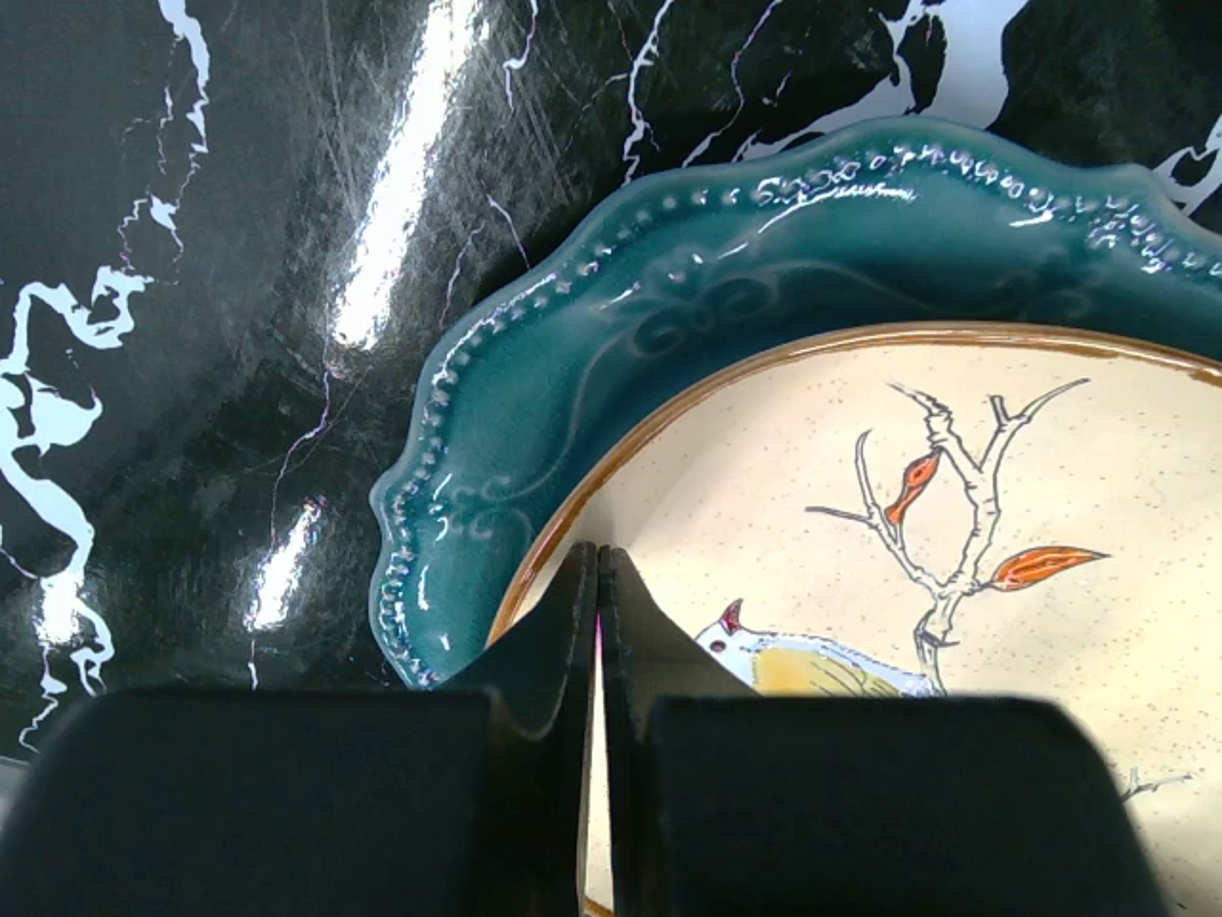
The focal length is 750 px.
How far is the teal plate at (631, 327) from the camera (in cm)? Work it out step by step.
Actual size ≈ 14.8 cm
Edge pixels: (370, 500), (1154, 177)
Size in pixels = √((1154 − 370)² + (500 − 177)²) = 848 px
Depth = focal length × actual size ÷ size in pixels = 750 × 14.8 ÷ 848 = 13.1 cm
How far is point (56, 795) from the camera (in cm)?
3.1
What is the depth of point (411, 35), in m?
0.126
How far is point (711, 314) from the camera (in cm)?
13.5
